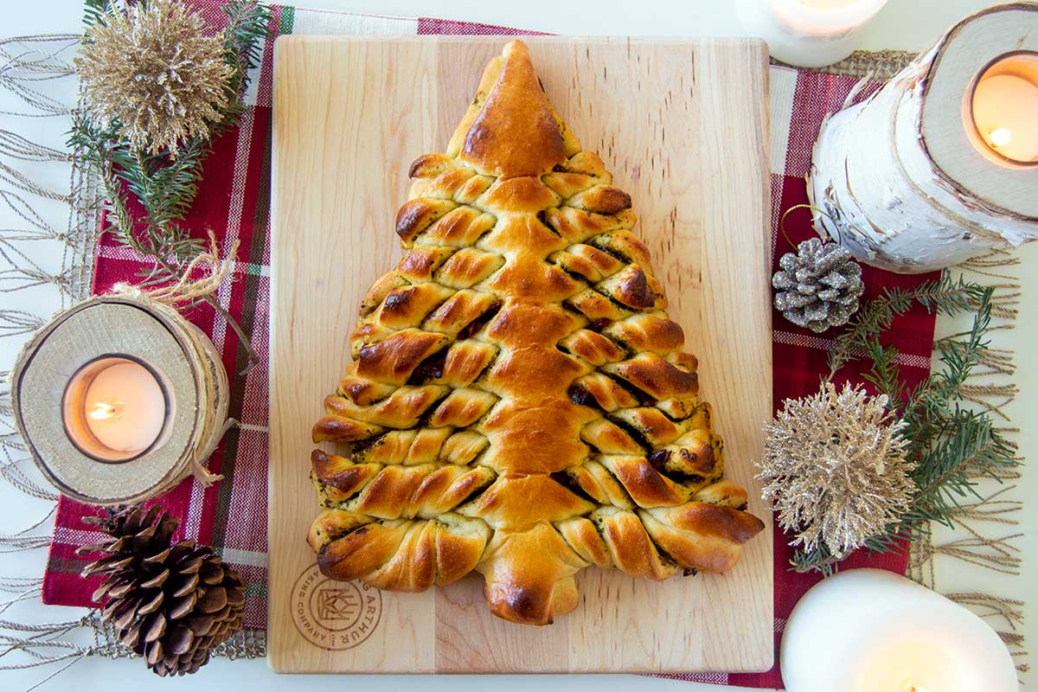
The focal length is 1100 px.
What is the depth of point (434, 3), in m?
0.77
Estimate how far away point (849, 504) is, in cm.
65.5
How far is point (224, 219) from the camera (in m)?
0.74
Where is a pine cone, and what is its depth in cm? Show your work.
Location: (163, 591)
Edges: (107, 518), (208, 653)
Size in pixels = √((208 - 107)² + (653 - 518)²) = 169 px
True size ≈ 9.9 cm
Depth = focal length · true size / size in pixels = 1100 · 9.9 / 169 = 64.4 cm
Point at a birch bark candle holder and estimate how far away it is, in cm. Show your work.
Location: (119, 400)
Edges: (11, 397), (227, 401)
Size in pixels = √((227 - 11)² + (401 - 397)²) = 216 px
True size ≈ 12.2 cm
Depth = focal length · true size / size in pixels = 1100 · 12.2 / 216 = 62.1 cm
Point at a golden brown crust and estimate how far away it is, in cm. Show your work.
Location: (520, 381)
Edges: (508, 46), (533, 623)
Size in pixels = √((533 - 508)² + (623 - 46)²) = 578 px
True size ≈ 34.4 cm
Depth = focal length · true size / size in pixels = 1100 · 34.4 / 578 = 65.5 cm
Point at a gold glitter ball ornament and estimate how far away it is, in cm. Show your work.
Location: (836, 468)
Edges: (834, 385), (837, 560)
Size in pixels = √((837 - 834)² + (560 - 385)²) = 175 px
True size ≈ 10.4 cm
Depth = focal length · true size / size in pixels = 1100 · 10.4 / 175 = 65.4 cm
